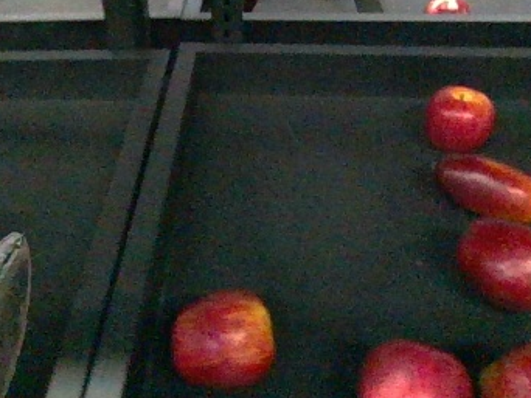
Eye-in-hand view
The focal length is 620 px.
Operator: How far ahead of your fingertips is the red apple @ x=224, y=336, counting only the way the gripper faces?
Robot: Looks like 26.3 cm.
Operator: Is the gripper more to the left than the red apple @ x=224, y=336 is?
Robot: No
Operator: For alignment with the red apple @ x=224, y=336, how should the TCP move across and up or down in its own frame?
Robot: It's 1.5 cm to the left and 32.2 cm down.
